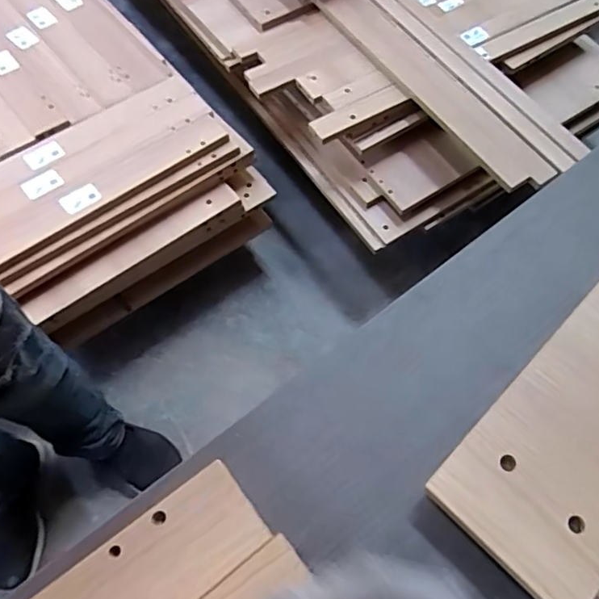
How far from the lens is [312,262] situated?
1216 millimetres

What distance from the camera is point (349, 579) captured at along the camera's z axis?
1.078 ft

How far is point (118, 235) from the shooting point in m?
1.005

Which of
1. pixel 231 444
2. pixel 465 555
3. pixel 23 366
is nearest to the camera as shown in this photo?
pixel 465 555

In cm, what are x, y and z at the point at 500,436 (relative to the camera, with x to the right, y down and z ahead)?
(14.6, 9.9, 36.4)

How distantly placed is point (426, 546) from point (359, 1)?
1122 mm

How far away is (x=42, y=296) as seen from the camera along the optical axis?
97.6 cm

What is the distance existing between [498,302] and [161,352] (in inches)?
33.28

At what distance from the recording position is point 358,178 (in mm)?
1077

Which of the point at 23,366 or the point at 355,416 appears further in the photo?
the point at 23,366

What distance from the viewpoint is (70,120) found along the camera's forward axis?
1056 mm

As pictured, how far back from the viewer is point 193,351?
114.8 cm

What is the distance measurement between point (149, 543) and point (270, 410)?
11.9 centimetres

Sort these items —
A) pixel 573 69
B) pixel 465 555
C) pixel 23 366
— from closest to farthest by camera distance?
pixel 465 555, pixel 23 366, pixel 573 69

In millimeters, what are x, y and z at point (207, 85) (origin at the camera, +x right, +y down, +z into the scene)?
(-229, -553, 1420)

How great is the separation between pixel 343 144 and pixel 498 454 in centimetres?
83.3

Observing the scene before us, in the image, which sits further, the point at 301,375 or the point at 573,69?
the point at 573,69

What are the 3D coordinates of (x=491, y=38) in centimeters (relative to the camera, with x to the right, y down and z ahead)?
(42.6, -57.9, 111.8)

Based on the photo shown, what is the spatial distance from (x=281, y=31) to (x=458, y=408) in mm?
1008

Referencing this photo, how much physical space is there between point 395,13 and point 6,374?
0.991 meters

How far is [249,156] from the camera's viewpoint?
106.1 centimetres

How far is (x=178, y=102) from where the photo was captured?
3.506 feet

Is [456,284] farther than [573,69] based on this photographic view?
No
